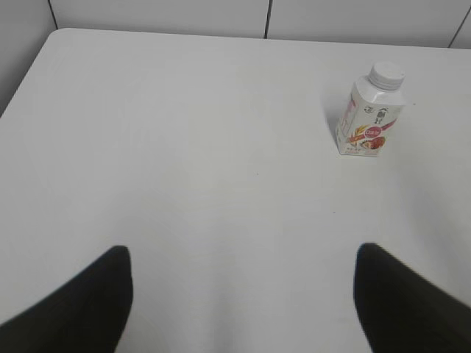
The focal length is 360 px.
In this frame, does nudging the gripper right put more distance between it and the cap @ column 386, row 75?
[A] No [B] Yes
[A] No

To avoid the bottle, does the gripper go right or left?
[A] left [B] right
[A] left

